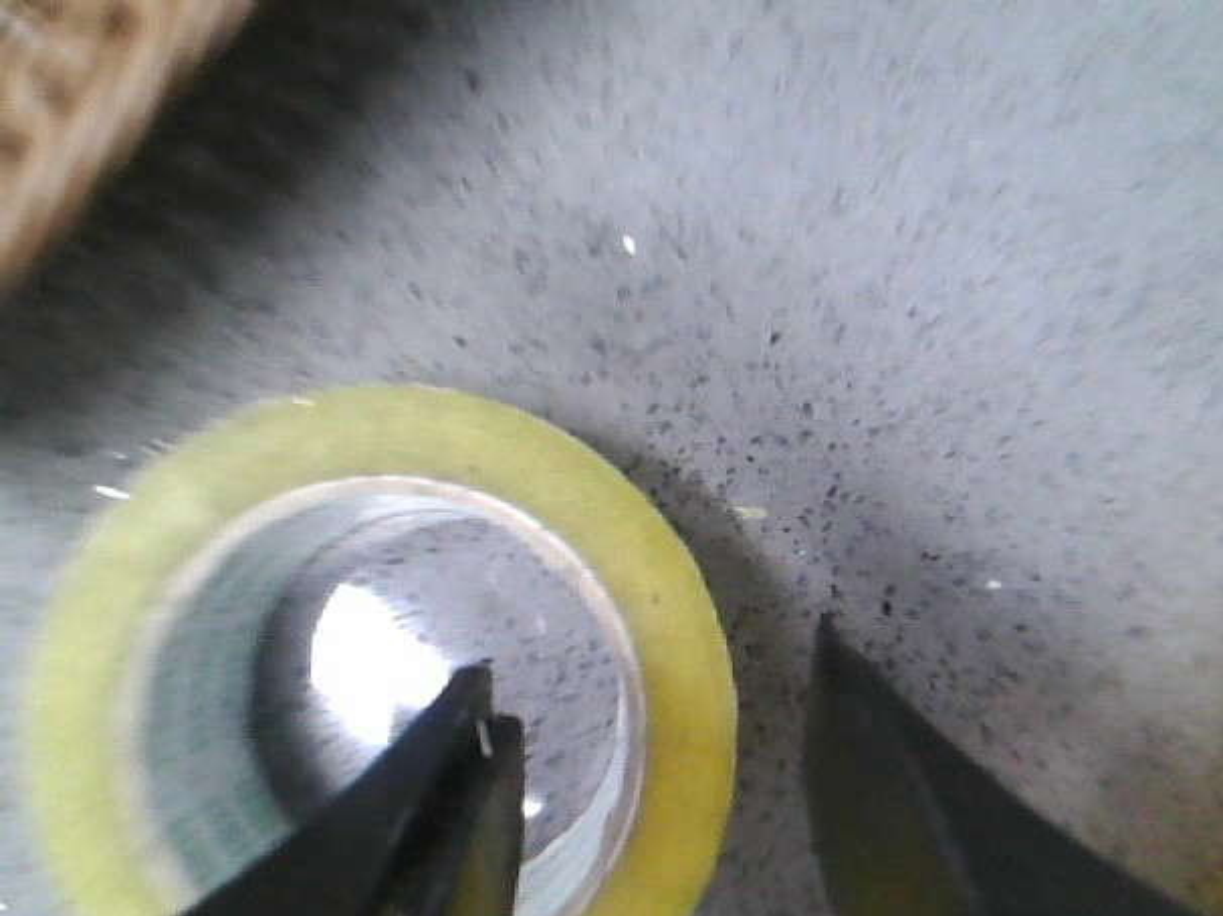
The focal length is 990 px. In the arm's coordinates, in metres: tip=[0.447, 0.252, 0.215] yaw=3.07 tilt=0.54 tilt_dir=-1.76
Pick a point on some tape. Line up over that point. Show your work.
Tape: pixel (392, 438)
Spot straight below the gripper: (646, 711)
Offset right in the picture ≈ -0.039 m
Offset up in the picture ≈ 0.043 m
Picture right, in the arm's axes = (cos(yaw), sin(yaw)) = (cos(3.07), sin(3.07)) = (-0.997, 0.072)
Picture up, in the arm's axes = (-sin(yaw), cos(yaw)) = (-0.072, -0.997)
Move = offset right × picture right + offset up × picture up = -0.039 × (-0.997, 0.072) + 0.043 × (-0.072, -0.997) = (0.036, -0.046) m
Goal = tip + move = (0.447, 0.252) + (0.036, -0.046) = (0.483, 0.206) m
Length of the move = √(0.036² + (-0.046)²) = 0.058 m
Already lined up (within 0.02 m)? 0.058 ≥ 0.02, so no
